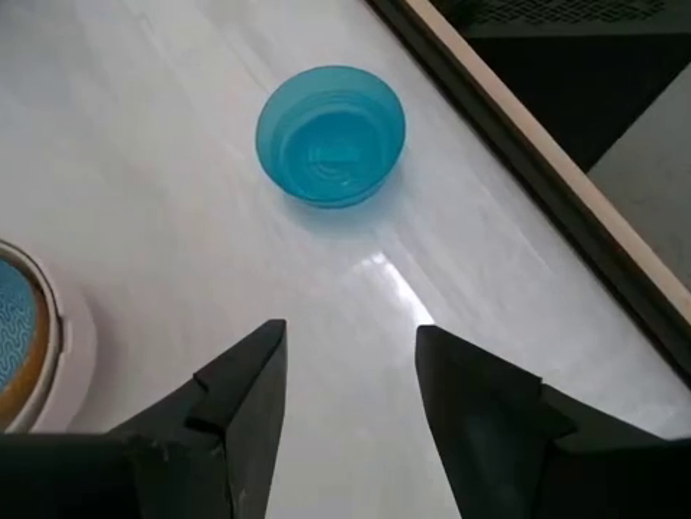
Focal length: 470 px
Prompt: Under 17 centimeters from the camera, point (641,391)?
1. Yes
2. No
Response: 2. No

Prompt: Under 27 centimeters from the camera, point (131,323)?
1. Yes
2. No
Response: 2. No

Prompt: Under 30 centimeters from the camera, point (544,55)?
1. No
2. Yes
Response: 1. No

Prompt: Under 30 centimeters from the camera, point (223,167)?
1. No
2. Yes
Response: 1. No

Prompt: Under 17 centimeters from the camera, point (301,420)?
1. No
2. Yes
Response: 1. No

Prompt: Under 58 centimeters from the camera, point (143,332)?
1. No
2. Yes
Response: 2. Yes

